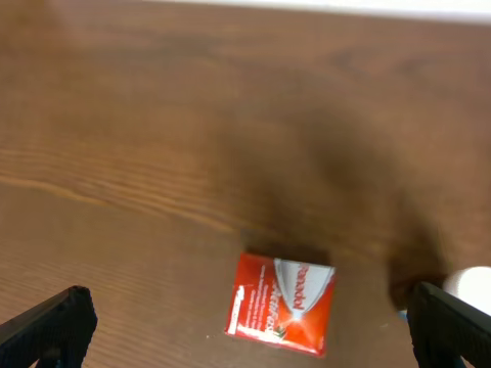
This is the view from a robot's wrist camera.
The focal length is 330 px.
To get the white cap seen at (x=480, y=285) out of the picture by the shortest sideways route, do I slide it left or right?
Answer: Right.
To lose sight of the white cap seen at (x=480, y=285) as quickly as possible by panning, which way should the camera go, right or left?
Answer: Left.
